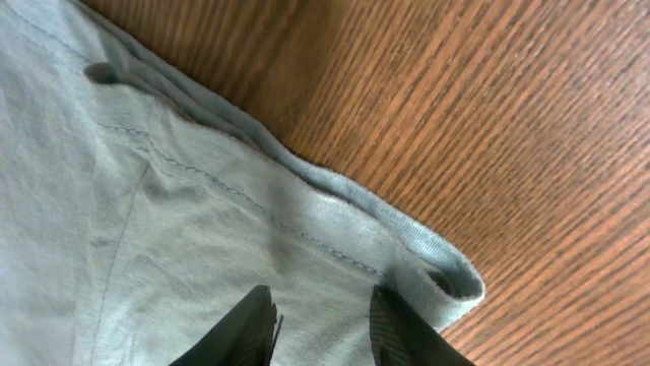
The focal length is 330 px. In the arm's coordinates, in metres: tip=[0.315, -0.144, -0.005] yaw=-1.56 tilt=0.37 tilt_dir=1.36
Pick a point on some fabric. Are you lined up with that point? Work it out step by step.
Fabric: at (166, 211)
Where the gripper would land: (329, 289)
Gap right in the image ≈ -0.061 m
Gap up in the image ≈ 0.016 m
Image right, in the arm's axes = (cos(yaw), sin(yaw)) = (cos(-1.56), sin(-1.56)) = (0.011, -1.000)
Image up, in the arm's axes = (-sin(yaw), cos(yaw)) = (1.000, 0.011)
Move = gap right · image right + gap up · image up = -0.061 · (0.011, -1.000) + 0.016 · (1.000, 0.011) = (0.015, 0.061) m
Target = tip + move = (0.315, -0.144) + (0.015, 0.061) = (0.330, -0.083) m
Length of the move = √(0.015² + 0.061²) = 0.063 m
Lined up (within 0.02 m)? 0.063 ≥ 0.02, so no
